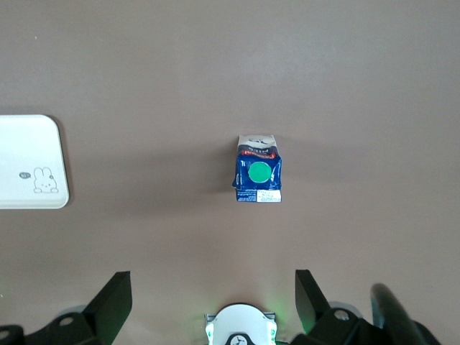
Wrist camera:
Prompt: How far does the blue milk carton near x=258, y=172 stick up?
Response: 20.0 centimeters.

